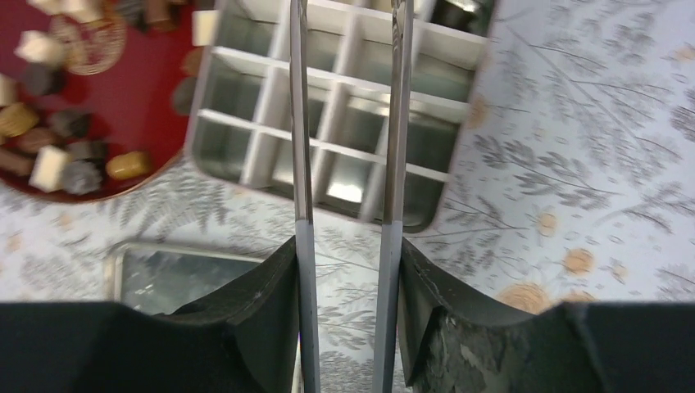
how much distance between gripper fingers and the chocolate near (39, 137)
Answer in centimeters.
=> 32.6 cm.
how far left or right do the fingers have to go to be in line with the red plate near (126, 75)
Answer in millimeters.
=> 198 mm left.
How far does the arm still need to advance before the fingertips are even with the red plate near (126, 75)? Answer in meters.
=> 0.202 m.
